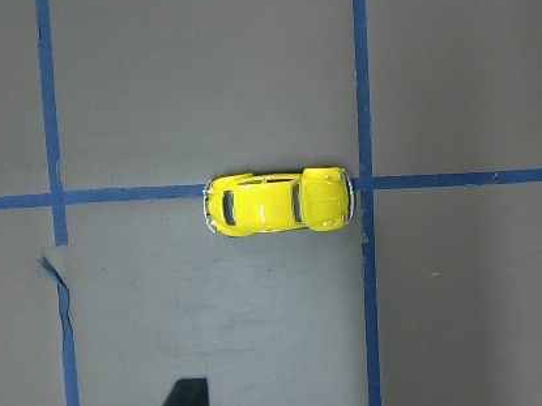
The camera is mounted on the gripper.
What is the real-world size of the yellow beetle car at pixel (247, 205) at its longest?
That's around 11 centimeters.

